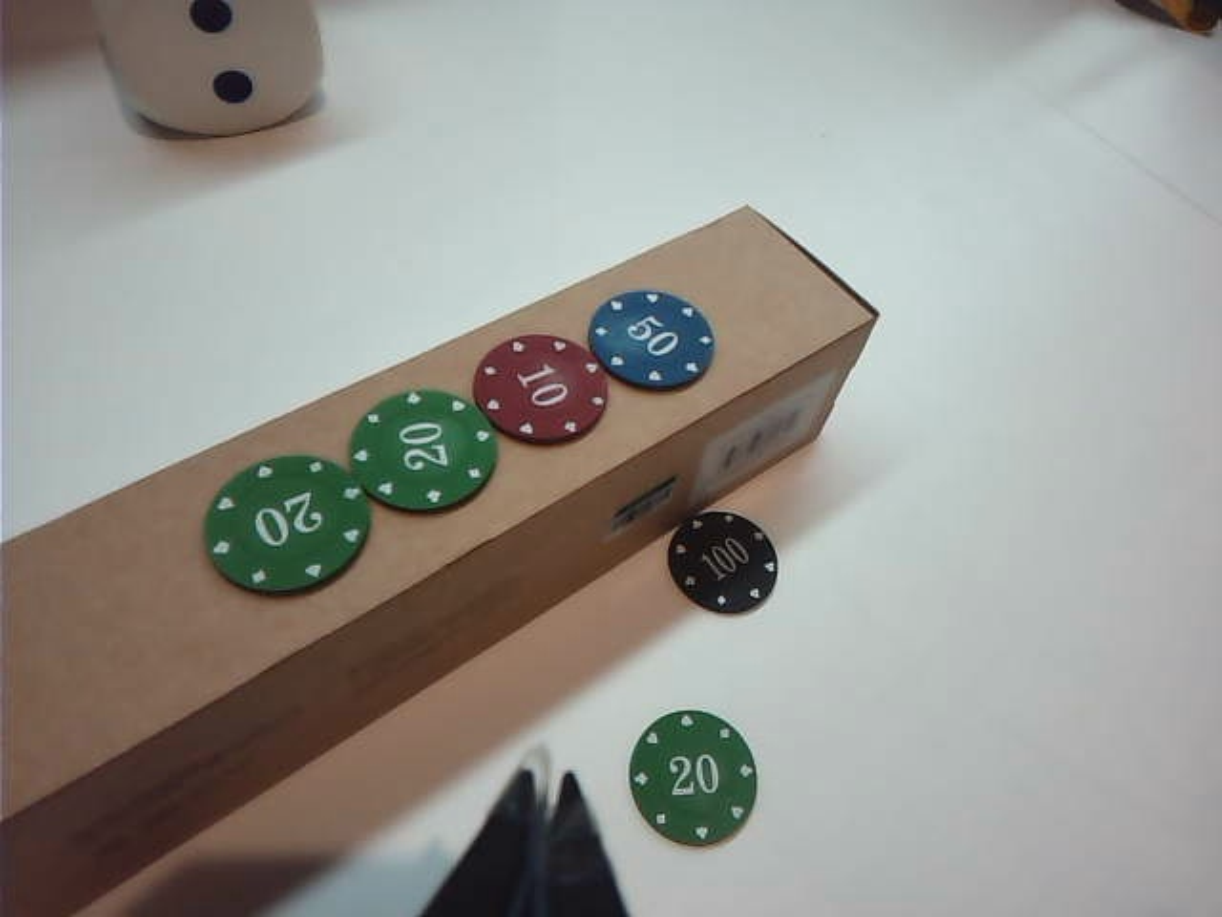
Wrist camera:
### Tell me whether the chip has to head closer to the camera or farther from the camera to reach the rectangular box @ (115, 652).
closer

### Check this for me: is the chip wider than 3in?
no

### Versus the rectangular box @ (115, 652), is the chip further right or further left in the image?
right

